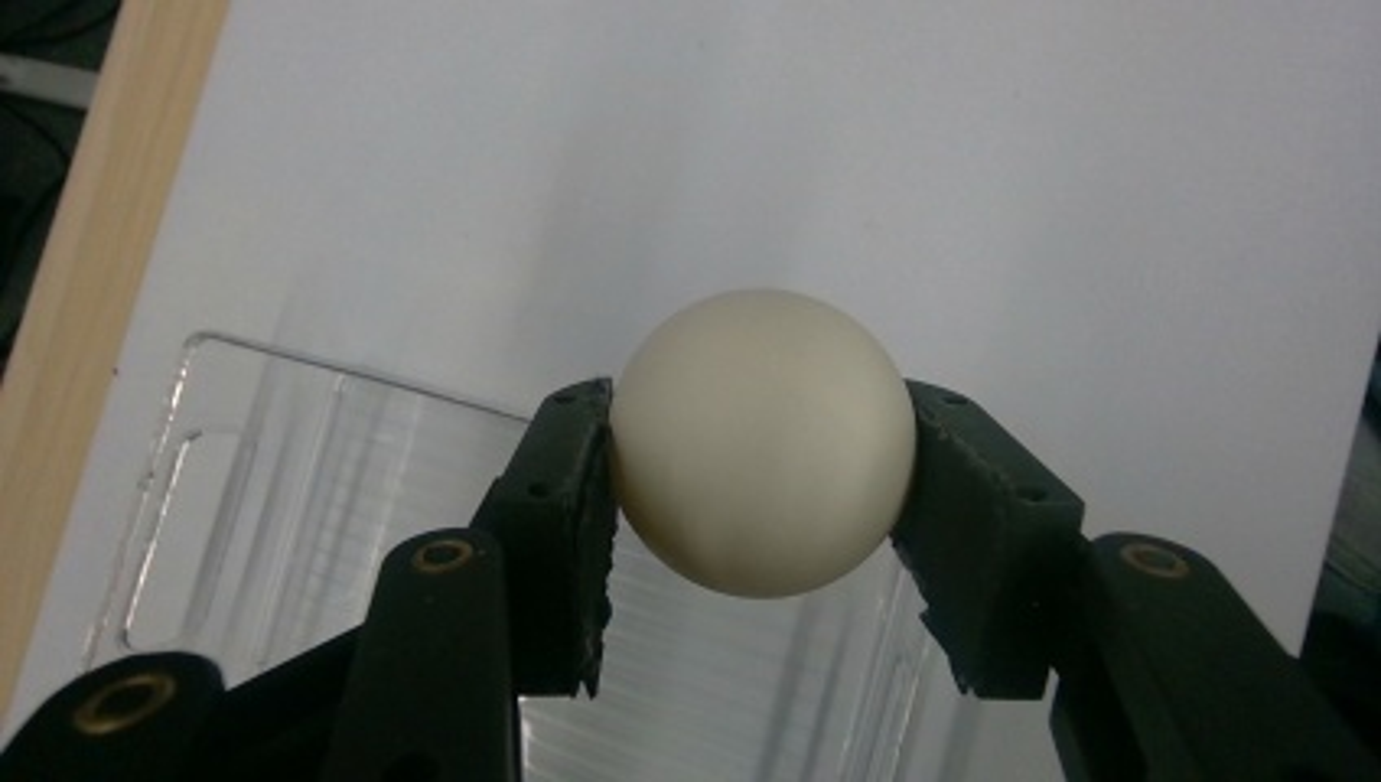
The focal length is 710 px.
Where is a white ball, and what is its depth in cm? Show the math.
Pixel: (760, 415)
Opposite edges: (613, 443), (913, 443)
Size in pixels = 913 - 613 = 300 px
Physical size: about 3.8 cm
Distance from the camera = focal length * physical size / size in pixels = 710 * 3.8 / 300 = 9.0 cm
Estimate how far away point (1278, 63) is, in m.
0.244
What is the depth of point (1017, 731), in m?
0.242
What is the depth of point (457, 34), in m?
0.315
